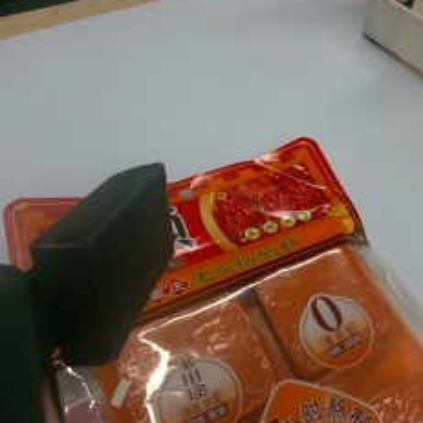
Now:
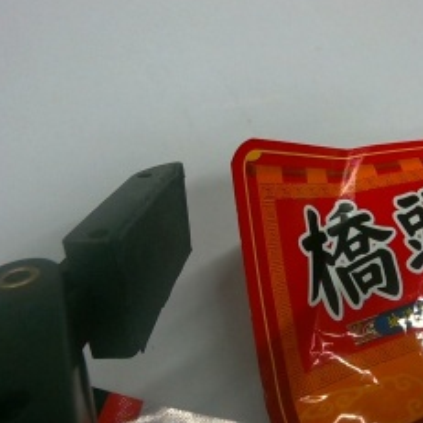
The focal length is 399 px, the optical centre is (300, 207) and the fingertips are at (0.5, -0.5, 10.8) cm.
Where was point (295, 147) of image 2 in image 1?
[57, 200]
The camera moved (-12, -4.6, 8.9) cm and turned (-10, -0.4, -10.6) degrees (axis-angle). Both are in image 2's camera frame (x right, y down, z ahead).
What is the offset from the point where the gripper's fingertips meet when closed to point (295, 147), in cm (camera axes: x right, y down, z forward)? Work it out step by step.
In image 1: (57, 200)
Lens distortion: small
Without the rotation = (57, 200) rotated by (10, 0.4, 10.6) degrees = (66, 84)
Shift in x = 66 - 295 = -229 px
Pixels from centre = 66 - 300 = -234 px
Depth = (focal length * move right - pixels from centre * move ahead) / shift = (399 * (-12) - (-234) * 8.9) / (-229) = (-4788 - (-2082.6)) / (-229) = -2705.4 / (-229) = 11.8 cm
Right of the camera = (x - centre x) * depth / focal length = (295 - 300) * 11.8 / 399 = -0.1 cm
Down from the camera = (y - centre y) * depth / focal length = (147 - 207) * 11.8 / 399 = -1.8 cm
From the fingertips = (right, down, depth) - fingertips = (-0.1, -1.8, 11.8) - (0.5, -0.5, 10.8) = (-0.6, -1.3, 1.0) cm
Between the fingers? maybe
